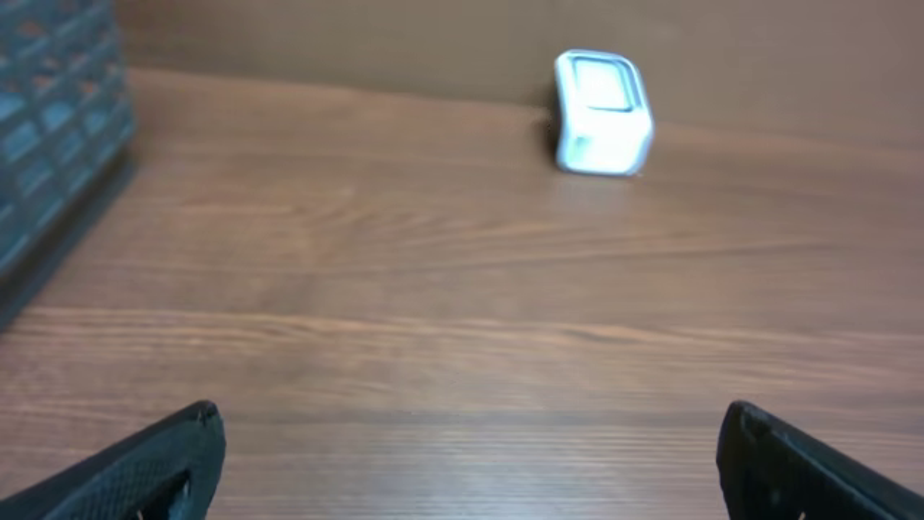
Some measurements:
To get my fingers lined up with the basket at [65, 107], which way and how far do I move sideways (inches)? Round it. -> 10 inches to the left, approximately.
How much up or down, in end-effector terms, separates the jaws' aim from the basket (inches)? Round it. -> Approximately 1 inch up.
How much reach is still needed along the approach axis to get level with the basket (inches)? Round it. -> About 9 inches, forward only.
